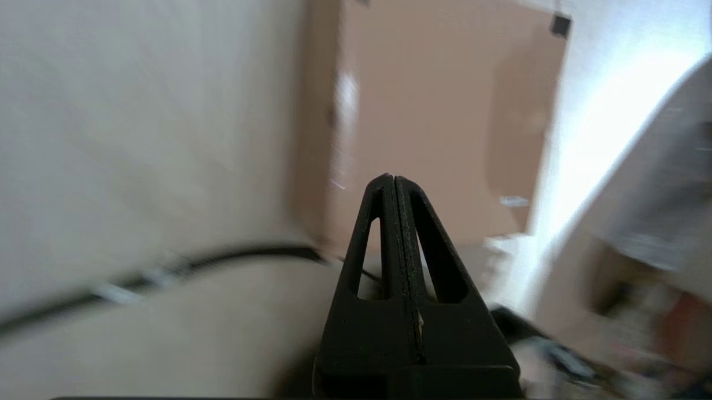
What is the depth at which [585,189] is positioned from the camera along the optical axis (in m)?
0.776

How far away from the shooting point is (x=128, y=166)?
41.0 centimetres

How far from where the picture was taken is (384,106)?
441mm

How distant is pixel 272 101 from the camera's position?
0.447m

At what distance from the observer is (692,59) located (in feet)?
2.403

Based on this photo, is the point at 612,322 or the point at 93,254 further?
the point at 612,322

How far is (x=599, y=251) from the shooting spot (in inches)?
36.04

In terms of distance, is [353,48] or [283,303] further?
[283,303]

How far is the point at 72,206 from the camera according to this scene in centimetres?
40.1

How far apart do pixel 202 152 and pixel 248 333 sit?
0.918ft

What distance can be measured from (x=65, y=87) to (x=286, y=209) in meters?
0.263

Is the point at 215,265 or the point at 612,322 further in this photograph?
the point at 612,322

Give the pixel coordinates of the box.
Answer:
[438,115]

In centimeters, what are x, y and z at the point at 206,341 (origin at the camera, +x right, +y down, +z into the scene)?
(-21.1, 19.9, 52.8)

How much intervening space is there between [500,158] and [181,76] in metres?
0.410

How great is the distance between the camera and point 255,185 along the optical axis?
0.478 metres

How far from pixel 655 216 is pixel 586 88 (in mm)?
505

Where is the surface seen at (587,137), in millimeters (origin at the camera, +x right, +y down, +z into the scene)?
(442, -120, 712)
